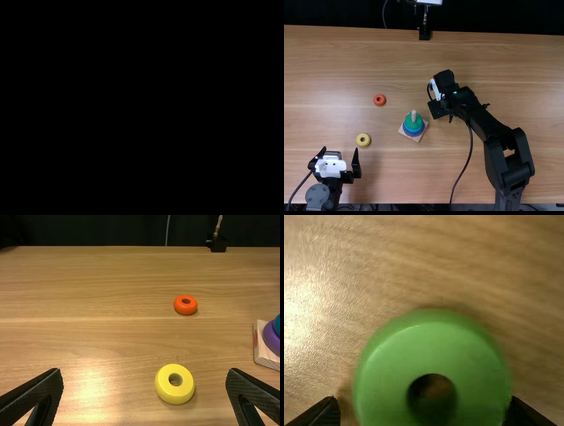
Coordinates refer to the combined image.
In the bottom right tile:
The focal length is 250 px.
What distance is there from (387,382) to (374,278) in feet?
0.124

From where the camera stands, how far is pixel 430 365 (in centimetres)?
7.4

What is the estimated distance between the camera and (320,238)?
0.288 feet

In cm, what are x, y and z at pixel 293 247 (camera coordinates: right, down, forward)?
(-4.7, -2.6, 8.8)

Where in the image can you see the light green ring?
[481, 394]

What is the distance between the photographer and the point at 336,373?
0.315ft

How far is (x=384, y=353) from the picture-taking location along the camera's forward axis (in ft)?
0.241

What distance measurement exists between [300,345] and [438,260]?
6.1cm

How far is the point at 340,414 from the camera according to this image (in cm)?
9.9

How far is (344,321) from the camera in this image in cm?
9.3

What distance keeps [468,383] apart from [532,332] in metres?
0.037

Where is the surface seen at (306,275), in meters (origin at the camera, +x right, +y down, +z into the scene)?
(-0.043, -0.017, 0.090)

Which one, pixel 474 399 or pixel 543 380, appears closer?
pixel 474 399

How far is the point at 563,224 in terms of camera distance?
0.089 metres

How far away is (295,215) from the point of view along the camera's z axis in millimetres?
86

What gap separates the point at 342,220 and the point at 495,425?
85mm
